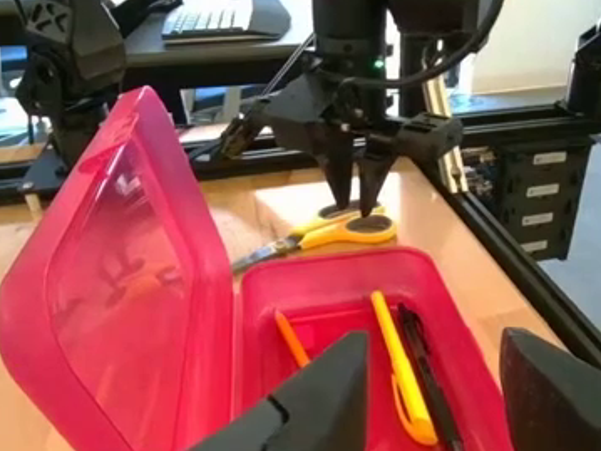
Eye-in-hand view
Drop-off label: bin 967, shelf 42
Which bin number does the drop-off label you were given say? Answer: Bin 967
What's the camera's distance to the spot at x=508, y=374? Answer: approx. 94 millimetres
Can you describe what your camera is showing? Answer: An open pink-red case with pens or similar items inside sits on a wooden table, with scissors behind it and black robot arms around it.
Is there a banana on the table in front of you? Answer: No, there isn't.
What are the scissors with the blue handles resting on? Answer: The scissors' handles are yellow and black, not blue, and they are resting on the wooden tabletop.
